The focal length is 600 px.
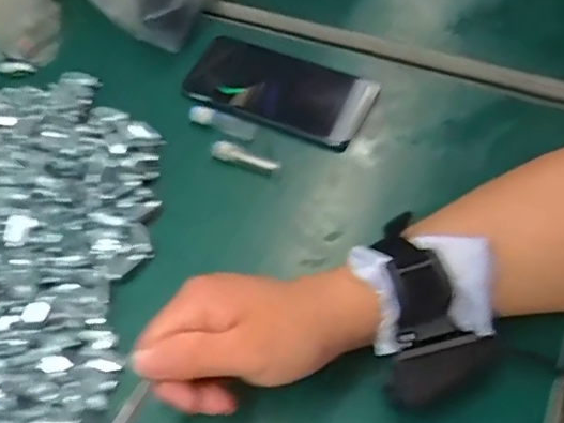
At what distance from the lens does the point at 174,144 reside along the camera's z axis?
491 millimetres

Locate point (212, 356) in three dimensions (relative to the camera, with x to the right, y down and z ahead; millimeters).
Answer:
(-38, 77, 319)

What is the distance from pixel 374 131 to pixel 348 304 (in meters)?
0.198

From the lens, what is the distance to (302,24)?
0.564m

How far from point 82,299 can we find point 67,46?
264 millimetres

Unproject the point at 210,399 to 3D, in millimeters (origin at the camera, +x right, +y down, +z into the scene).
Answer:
(-40, 104, 328)

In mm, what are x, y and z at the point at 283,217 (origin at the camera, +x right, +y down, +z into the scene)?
(0, 5, 456)

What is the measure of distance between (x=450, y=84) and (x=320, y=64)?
10.6cm

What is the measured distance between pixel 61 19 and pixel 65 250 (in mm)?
253

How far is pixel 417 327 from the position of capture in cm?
36.1

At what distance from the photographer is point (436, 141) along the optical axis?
0.481m

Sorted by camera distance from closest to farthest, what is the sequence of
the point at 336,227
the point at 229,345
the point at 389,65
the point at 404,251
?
1. the point at 229,345
2. the point at 404,251
3. the point at 336,227
4. the point at 389,65

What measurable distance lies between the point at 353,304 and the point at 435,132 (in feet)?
0.669

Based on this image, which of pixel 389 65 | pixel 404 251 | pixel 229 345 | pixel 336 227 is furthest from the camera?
pixel 389 65

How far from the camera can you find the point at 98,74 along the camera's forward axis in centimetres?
53.3

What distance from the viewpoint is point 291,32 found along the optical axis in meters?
0.560

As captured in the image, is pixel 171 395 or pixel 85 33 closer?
pixel 171 395

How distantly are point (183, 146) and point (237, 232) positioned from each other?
92 millimetres

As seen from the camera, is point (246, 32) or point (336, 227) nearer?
point (336, 227)

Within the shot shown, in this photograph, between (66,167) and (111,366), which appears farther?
(66,167)

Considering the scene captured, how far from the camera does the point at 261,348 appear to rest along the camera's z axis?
32.3cm

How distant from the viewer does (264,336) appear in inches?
12.77

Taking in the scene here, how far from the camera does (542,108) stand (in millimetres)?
504
